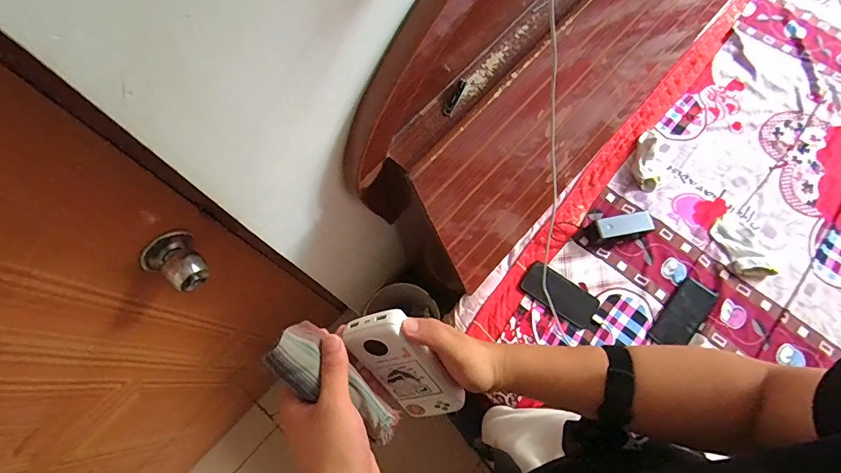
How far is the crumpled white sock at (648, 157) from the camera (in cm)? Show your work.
Edges: (644, 132), (648, 192)
True size across the line of sight ≈ 14.3 cm
Apparent size = √((648 − 644)² + (192 − 132)²) = 60 px
Focal length ≈ 430 px
Depth = focal length × true size ÷ apparent size = 430 × 14.3 ÷ 60 = 102.5 cm
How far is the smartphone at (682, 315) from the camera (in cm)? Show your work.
Edges: (700, 283), (659, 344)
True size across the line of sight ≈ 15.9 cm
Apparent size = √((700 − 659)² + (344 − 283)²) = 73 px
Depth = focal length × true size ÷ apparent size = 430 × 15.9 ÷ 73 = 93.7 cm
